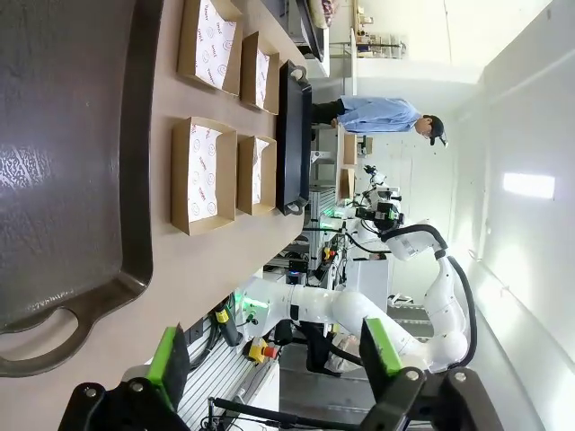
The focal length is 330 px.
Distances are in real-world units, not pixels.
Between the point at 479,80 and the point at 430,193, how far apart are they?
70.59 inches

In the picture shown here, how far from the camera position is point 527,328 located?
2240mm

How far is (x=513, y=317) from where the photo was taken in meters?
2.558

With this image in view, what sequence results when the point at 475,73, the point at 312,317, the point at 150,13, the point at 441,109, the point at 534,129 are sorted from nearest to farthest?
1. the point at 150,13
2. the point at 312,317
3. the point at 534,129
4. the point at 475,73
5. the point at 441,109

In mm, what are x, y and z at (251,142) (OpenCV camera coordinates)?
(-53, -141, 562)

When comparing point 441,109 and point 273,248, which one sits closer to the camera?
point 273,248

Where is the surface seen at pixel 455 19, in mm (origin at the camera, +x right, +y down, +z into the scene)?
(2438, -2849, 3489)

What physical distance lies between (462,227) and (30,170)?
4895 mm

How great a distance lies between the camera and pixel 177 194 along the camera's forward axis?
1.273ft

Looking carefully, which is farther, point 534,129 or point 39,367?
point 534,129

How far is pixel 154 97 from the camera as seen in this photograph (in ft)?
1.125

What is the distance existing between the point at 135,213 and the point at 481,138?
15.317 feet

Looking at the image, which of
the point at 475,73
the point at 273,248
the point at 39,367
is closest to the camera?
the point at 39,367

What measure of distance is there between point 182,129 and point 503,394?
11.648 feet

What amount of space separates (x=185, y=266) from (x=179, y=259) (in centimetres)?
2.0

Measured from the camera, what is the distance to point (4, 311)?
0.561 ft

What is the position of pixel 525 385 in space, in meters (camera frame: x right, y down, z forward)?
(2.140, 1.438, 2.021)

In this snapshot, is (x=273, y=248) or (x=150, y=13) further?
(x=273, y=248)

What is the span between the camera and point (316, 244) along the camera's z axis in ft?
8.838

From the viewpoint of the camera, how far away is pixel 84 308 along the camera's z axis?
0.797 ft

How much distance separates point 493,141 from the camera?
10.878 feet

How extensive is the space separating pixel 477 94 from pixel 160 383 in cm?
492.4

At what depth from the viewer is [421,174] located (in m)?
4.389
